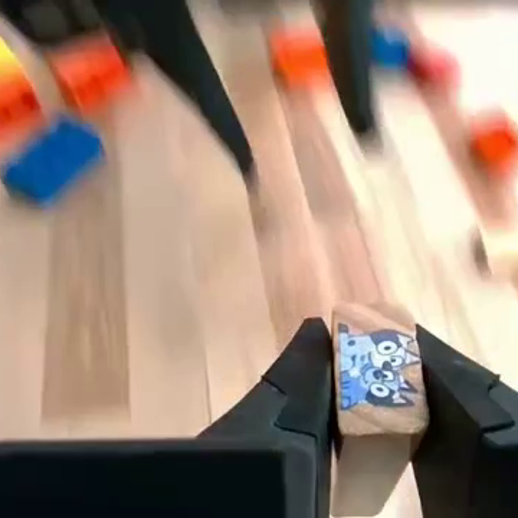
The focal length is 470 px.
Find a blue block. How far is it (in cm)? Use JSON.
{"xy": [64, 151], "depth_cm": 32.3}
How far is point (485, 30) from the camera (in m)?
0.509
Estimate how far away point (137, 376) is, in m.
0.271
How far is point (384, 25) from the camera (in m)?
0.488
